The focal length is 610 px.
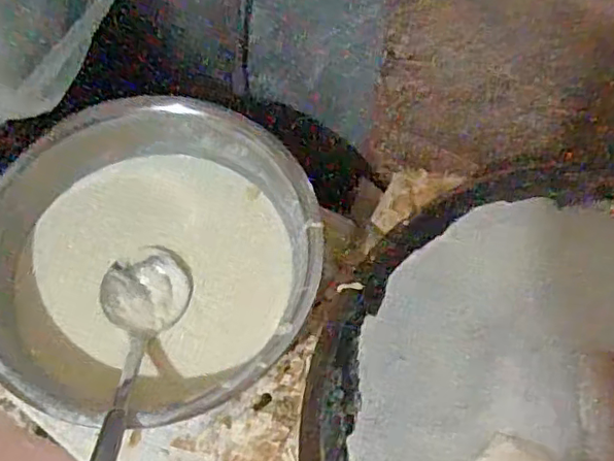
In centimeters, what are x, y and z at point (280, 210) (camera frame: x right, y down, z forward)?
(-3.5, -2.6, 82.8)

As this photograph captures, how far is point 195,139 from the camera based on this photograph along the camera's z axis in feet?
2.595

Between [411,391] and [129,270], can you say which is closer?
[411,391]

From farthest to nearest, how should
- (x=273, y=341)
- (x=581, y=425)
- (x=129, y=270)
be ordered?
(x=129, y=270)
(x=273, y=341)
(x=581, y=425)

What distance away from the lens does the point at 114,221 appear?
2.569 ft

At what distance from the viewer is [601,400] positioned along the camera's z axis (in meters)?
0.459

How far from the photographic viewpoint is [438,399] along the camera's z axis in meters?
0.477

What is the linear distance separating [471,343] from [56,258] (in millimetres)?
513

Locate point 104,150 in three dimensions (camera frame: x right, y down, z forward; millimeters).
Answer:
(-247, -98, 757)

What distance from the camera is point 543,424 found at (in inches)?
18.09

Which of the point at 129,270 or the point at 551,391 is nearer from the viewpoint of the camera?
the point at 551,391

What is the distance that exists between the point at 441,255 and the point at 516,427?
152 mm

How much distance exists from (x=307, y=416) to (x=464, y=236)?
20.7cm

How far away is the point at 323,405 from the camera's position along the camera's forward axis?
0.473 metres

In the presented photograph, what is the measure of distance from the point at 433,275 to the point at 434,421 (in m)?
0.121

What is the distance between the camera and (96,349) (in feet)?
2.573

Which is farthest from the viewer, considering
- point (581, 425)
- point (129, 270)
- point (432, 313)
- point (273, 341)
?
point (129, 270)

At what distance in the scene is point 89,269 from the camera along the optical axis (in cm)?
77.9

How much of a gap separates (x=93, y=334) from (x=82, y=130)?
25.9cm

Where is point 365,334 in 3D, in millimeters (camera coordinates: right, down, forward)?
(48, 85, 497)

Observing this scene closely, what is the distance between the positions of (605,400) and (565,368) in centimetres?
3.6

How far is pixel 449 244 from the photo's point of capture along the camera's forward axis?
0.534 meters
